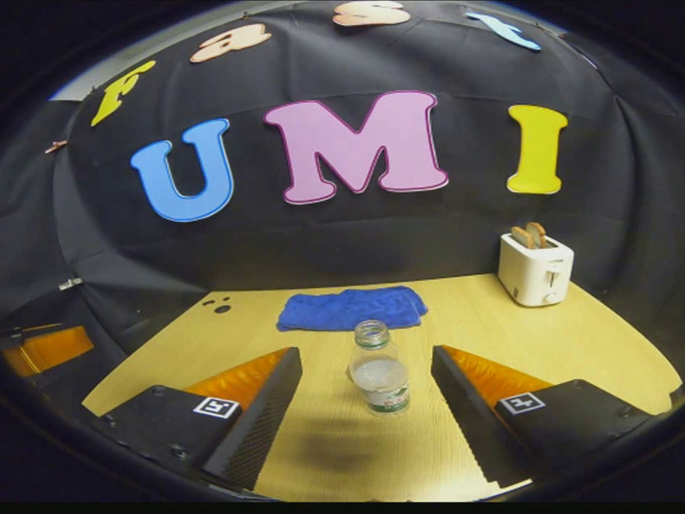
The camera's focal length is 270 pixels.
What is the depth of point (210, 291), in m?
0.858
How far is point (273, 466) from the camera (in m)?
0.276
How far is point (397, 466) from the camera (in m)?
0.264
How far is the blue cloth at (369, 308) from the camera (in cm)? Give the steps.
Physical span ≈ 37.2 cm
Opposite edges: (280, 315), (424, 305)
Span in the image = √((424 - 280)² + (315 - 305)²) = 144 px
Distance from the camera = focal length · physical span / span in the image = 270 · 37.2 / 144 = 69.8 cm
